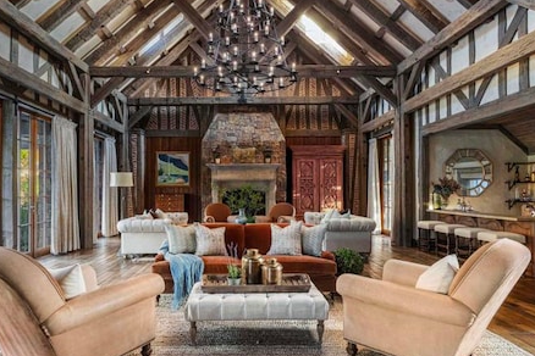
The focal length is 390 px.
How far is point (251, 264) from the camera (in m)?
3.371
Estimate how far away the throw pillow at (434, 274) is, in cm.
260.5
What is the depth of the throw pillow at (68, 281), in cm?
253.3
